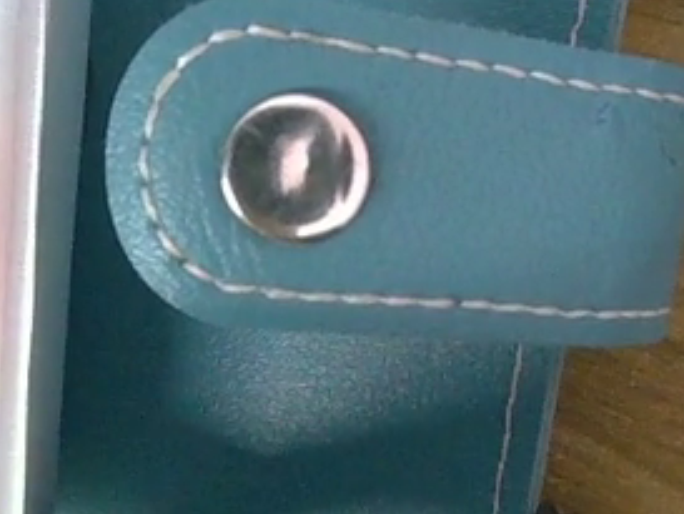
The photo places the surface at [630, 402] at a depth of 9.6cm.
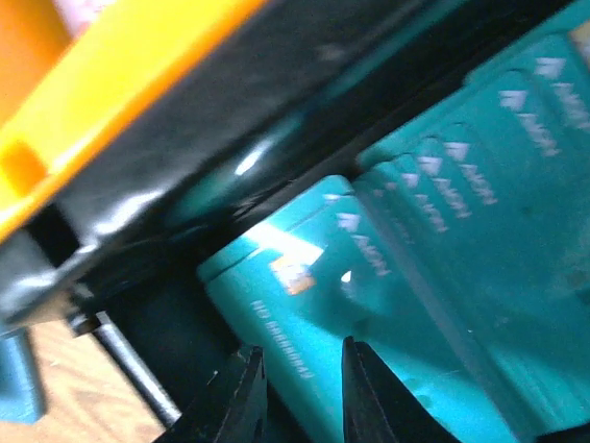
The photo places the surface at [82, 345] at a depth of 15.7cm.
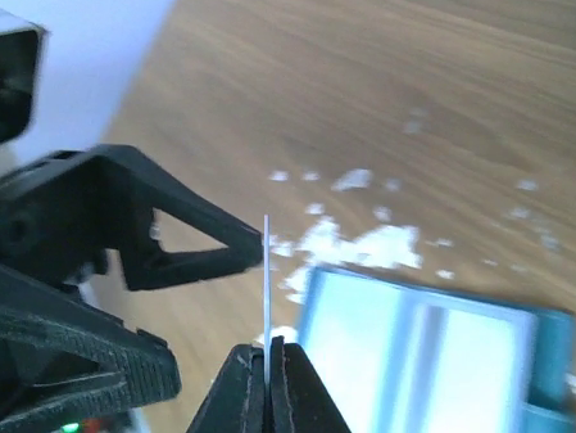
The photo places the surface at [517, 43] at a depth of 28.8cm.
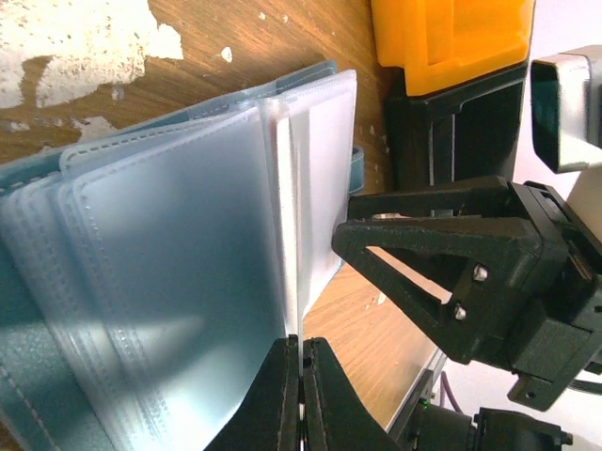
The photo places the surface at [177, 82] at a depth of 9.9cm.
